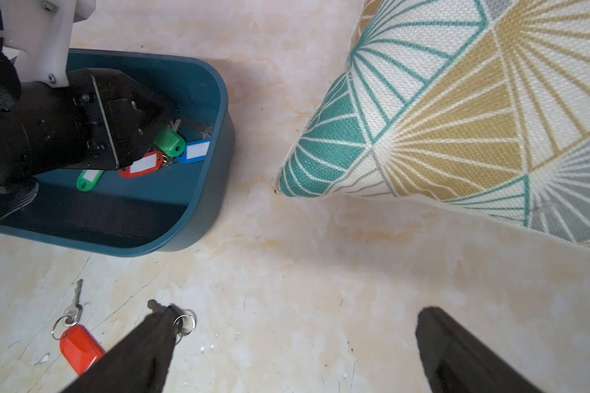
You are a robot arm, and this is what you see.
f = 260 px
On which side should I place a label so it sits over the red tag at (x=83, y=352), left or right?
left
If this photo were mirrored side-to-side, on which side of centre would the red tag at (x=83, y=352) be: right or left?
right
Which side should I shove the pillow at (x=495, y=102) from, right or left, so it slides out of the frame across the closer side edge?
left
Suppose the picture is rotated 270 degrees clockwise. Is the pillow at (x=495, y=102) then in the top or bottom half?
top
